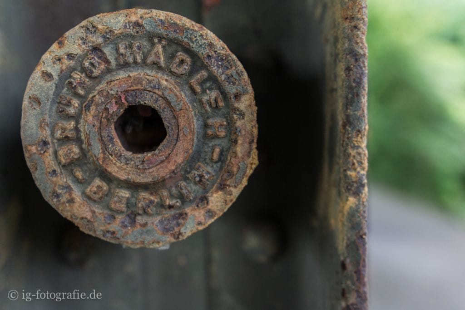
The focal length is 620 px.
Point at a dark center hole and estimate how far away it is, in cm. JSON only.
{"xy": [140, 129], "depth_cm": 17.0}
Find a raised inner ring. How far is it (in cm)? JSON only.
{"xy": [114, 108], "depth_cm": 15.0}
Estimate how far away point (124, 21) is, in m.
0.152
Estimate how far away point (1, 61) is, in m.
0.173
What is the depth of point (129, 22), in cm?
15.2
